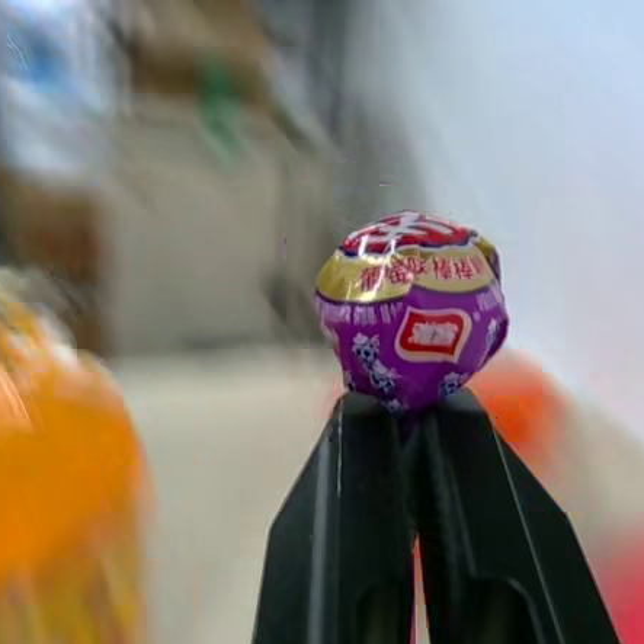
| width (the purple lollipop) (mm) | 26 |
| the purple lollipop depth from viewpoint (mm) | 76 |
